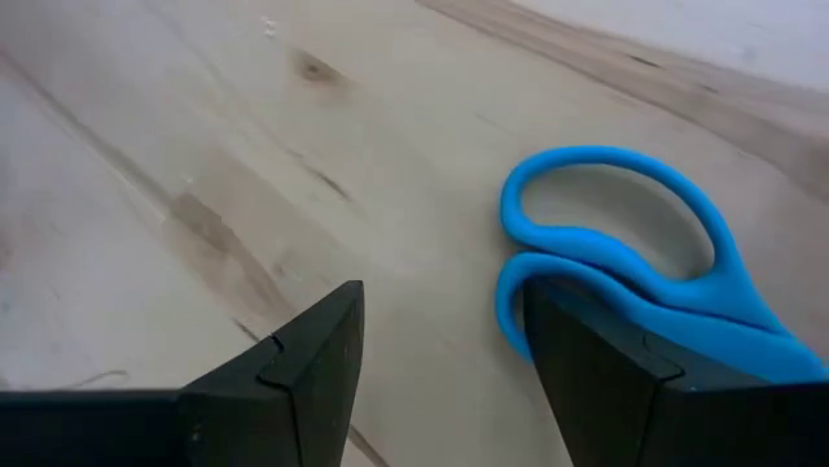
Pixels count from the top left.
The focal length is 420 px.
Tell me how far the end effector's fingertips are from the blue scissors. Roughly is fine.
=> Roughly 56 millimeters.
